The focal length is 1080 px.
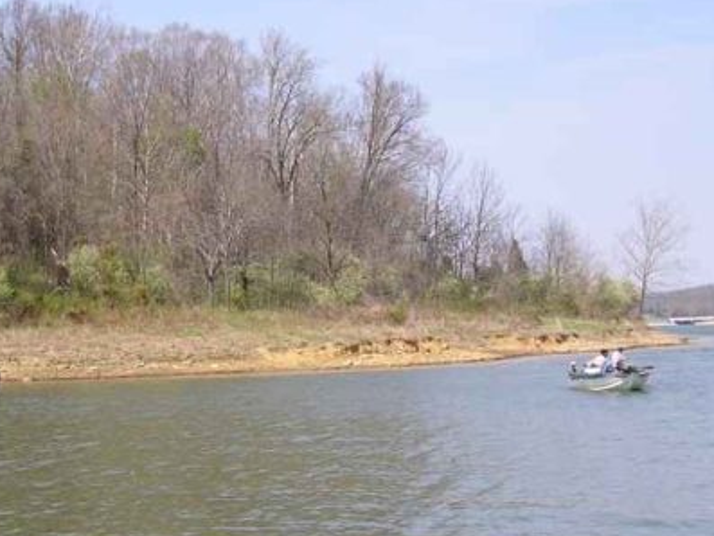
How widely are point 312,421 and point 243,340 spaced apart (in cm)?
2614

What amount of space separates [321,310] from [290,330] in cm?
874

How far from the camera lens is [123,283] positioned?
62791 mm

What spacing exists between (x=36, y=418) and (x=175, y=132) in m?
47.0

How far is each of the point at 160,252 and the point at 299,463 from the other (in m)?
47.5

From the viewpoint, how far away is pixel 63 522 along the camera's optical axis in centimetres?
1727

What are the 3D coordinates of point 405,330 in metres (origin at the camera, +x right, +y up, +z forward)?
(3.01, -3.93, 68.48)

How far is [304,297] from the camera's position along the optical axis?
73.5 metres

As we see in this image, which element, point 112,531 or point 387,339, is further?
point 387,339

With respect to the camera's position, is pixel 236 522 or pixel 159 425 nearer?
pixel 236 522

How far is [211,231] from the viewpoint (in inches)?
2858

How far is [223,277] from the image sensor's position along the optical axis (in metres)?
72.3

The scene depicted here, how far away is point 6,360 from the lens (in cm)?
5009

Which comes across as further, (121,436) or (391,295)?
(391,295)

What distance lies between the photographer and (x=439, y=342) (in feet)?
214

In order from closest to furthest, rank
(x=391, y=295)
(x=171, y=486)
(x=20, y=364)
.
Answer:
(x=171, y=486) → (x=20, y=364) → (x=391, y=295)

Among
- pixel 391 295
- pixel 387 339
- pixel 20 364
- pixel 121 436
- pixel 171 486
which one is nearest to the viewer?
pixel 171 486

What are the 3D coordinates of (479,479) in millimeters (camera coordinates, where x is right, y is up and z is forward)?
(2447, -4254, 21809)

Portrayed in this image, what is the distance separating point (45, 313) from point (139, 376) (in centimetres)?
1207

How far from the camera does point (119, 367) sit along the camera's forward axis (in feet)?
167

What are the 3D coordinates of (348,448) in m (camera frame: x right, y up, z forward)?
(-0.22, -4.42, 26.26)

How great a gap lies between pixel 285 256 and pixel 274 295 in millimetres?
4644

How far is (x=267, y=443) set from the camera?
27.0 metres
